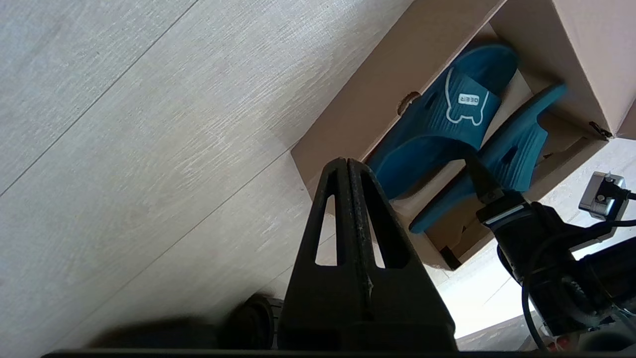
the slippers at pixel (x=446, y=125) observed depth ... 393mm
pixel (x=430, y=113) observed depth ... 400mm
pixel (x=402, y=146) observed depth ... 437mm
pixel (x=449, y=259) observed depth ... 512mm
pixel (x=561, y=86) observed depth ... 400mm
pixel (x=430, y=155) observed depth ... 466mm
